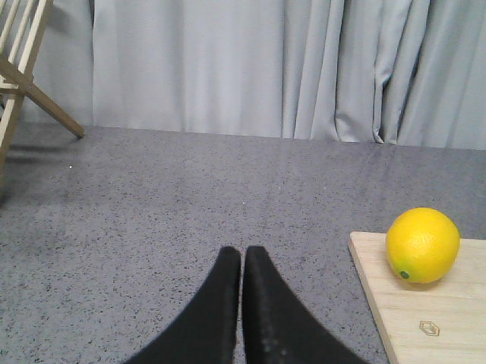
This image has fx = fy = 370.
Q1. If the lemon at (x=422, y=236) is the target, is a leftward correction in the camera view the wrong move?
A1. yes

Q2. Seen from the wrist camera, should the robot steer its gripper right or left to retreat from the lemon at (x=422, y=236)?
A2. left

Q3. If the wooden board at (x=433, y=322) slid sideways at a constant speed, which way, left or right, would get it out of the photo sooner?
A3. right

